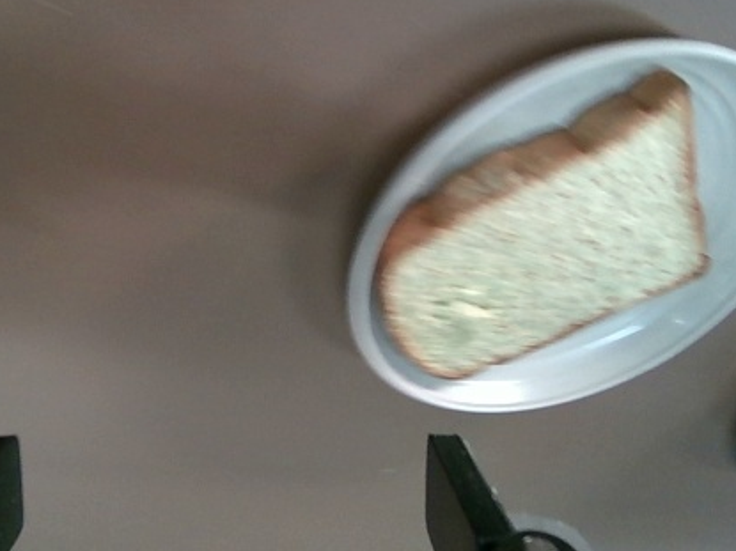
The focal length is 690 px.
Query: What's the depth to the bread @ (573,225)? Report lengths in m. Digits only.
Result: 0.301
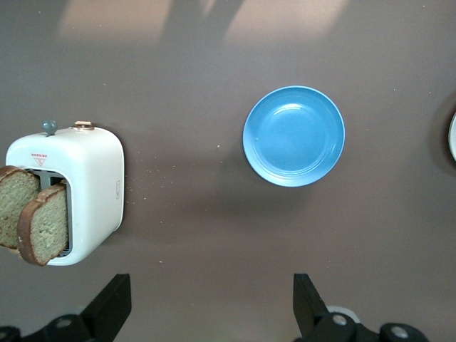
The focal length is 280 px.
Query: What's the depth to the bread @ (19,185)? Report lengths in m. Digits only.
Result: 0.405
